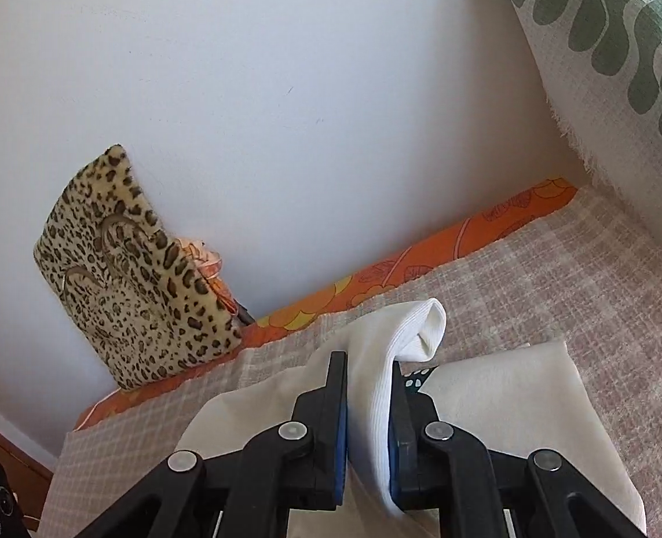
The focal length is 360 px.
**With pixel (241, 182) as zero, what's the depth of pixel (87, 307), in centimeters?**
8.2 centimetres

**Figure out whether the leopard cushion at (134, 271) or pixel (485, 148) is nearer the camera.**
pixel (485, 148)

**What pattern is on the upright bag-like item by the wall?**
It has a leopard print of dark spots on a tan background.

**depth from camera for pixel (596, 198)
Use centimeters.**
28.9 centimetres

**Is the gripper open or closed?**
Mostly closed, pinching fabric

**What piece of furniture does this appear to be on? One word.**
Bed

**whether pixel (363, 222) is farther from the viewer than pixel (484, 337)**
yep

